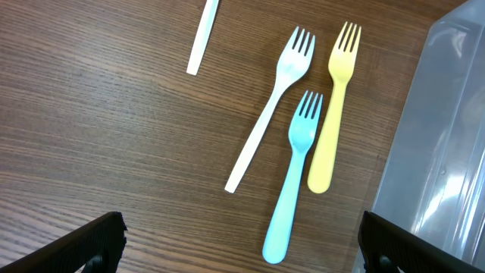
Q: Which way, left or right in the image, would the pale-yellow plastic fork at pixel (x=344, y=52) be shoved if the white handle at pixel (x=255, y=137) were pushed straight into it?
A. right
B. left
A: A
Q: For someone standing across from the camera and looking straight back at it, is the white handle at pixel (x=255, y=137) to the left or right of the pale-yellow plastic fork at pixel (x=344, y=52)?
A. left
B. right
A: B
Q: Rotating the picture 90 degrees counterclockwise, which would sit farther right, the white fork at pixel (x=295, y=59) or the blue fork at pixel (x=304, y=125)?
A. the blue fork
B. the white fork
A: A
